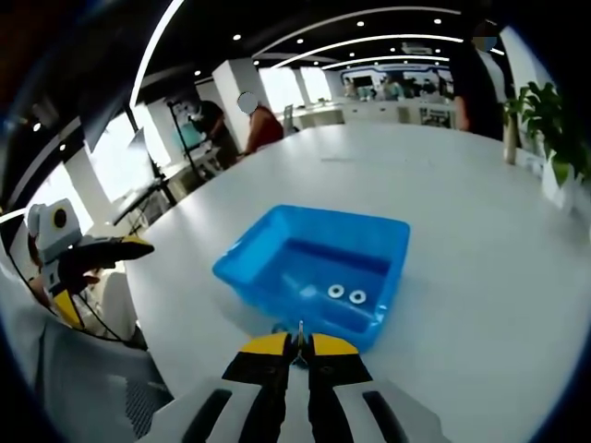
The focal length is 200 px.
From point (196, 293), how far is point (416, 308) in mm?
273

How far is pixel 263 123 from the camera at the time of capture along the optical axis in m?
1.53

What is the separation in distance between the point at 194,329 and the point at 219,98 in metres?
5.03

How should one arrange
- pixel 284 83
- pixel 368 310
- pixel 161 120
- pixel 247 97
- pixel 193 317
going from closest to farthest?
pixel 368 310
pixel 193 317
pixel 247 97
pixel 161 120
pixel 284 83

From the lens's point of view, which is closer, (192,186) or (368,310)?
(368,310)

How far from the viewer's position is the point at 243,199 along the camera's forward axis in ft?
1.48

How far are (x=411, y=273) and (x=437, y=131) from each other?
2.548 ft

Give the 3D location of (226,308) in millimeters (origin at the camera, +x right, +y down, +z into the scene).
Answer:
(-85, 85, 212)

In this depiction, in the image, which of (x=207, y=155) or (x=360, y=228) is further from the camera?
(x=207, y=155)

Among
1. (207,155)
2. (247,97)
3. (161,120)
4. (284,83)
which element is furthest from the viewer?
(284,83)

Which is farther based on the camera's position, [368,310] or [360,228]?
[360,228]

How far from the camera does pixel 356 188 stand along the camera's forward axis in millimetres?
346

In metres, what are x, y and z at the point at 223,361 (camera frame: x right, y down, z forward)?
(-0.075, 0.125, 0.158)

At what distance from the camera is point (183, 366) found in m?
0.16

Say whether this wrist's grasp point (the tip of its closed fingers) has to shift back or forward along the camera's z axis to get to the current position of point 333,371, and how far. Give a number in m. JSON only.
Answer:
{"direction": "back", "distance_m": 0.063}

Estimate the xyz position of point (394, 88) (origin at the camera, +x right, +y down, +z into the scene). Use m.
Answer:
(2.492, -3.841, 3.446)

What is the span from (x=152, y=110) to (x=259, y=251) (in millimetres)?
4676

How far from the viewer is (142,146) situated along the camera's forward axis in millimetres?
522

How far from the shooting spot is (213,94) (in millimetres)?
3353

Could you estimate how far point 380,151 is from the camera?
479mm

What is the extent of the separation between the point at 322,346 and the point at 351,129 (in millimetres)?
953

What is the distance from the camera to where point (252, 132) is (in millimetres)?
1553

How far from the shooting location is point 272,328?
17.9cm

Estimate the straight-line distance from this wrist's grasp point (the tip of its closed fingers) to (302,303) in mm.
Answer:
67

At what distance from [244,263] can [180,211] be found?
473 mm

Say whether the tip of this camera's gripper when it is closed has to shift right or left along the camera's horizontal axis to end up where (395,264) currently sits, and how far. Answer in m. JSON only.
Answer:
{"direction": "right", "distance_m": 0.071}

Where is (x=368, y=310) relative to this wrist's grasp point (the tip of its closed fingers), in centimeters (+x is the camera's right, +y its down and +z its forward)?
(6.2, 0.6, 3.8)
